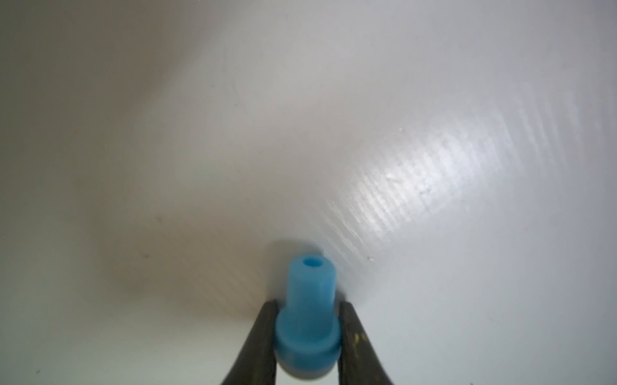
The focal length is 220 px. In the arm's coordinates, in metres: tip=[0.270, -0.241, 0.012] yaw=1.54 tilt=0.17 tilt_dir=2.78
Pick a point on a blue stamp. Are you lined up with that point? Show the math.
Blue stamp: pixel (306, 329)
Where the gripper would land: (307, 313)
Error right in the picture ~ -0.001 m
Error up in the picture ~ 0.012 m, after correcting for the viewing angle (in raw pixels, the point is below the landing spot)
Picture right, in the arm's axes = (cos(yaw), sin(yaw)) = (cos(1.54), sin(1.54)) = (0.031, 1.000)
Picture up, in the arm's axes = (-sin(yaw), cos(yaw)) = (-1.000, 0.031)
Move = error right * picture right + error up * picture up = -0.001 * (0.031, 1.000) + 0.012 * (-1.000, 0.031) = (-0.012, -0.001) m
Target = tip + move = (0.270, -0.241) + (-0.012, -0.001) = (0.258, -0.242) m
Length of the move = sqrt((-0.012)**2 + (-0.001)**2) = 0.012 m
Lined up (within 0.02 m)? 0.012 < 0.02, so yes
